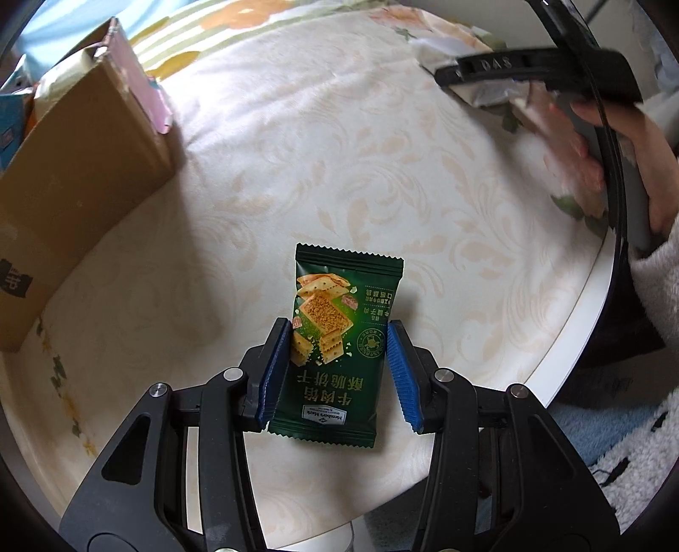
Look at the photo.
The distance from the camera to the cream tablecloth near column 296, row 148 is 6.2 in.
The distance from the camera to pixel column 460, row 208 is 6.1 in.
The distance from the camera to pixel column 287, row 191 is 5.8 in.
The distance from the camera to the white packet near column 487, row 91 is 6.2 in.
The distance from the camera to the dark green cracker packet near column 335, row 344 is 4.2 in.
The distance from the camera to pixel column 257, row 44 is 7.5 in.
